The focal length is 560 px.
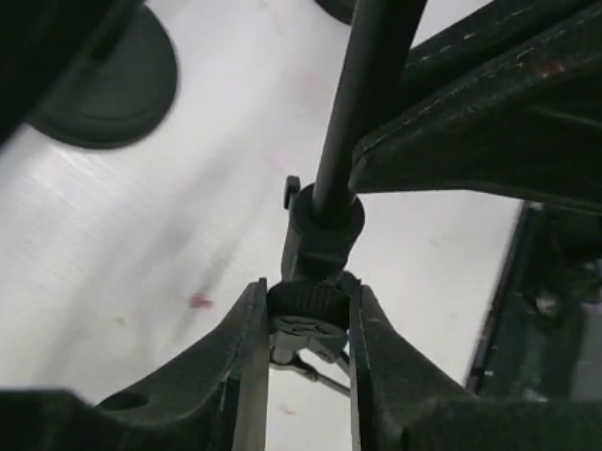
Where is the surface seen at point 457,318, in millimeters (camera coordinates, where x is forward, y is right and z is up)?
(481, 138, -82)

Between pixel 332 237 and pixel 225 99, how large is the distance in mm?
281

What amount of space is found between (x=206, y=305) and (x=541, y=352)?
1.178 feet

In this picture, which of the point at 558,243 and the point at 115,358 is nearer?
the point at 115,358

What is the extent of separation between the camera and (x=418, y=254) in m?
0.471

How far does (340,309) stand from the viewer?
13.9 centimetres

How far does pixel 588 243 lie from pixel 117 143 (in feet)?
1.535

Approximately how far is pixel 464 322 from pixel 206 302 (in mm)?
248

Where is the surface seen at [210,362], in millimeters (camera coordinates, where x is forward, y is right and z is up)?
(93, -15, -23)

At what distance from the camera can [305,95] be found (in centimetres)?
44.0

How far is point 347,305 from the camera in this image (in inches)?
5.51

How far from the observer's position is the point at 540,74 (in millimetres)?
95

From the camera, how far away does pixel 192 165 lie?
369mm

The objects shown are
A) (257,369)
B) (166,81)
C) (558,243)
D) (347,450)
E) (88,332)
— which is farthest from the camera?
(558,243)

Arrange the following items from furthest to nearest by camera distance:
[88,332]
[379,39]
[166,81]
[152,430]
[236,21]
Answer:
[236,21] > [166,81] > [88,332] > [379,39] > [152,430]

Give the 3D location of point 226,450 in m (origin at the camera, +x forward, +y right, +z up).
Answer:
(0.084, -0.011, -0.034)

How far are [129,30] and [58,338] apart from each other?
0.612 feet

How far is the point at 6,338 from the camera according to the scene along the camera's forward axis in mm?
285

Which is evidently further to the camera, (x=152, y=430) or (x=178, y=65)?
(x=178, y=65)

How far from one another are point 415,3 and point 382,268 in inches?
14.72

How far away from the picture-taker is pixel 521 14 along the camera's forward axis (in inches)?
3.92

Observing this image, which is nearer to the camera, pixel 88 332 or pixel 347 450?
pixel 88 332

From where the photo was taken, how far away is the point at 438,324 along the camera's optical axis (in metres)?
0.465
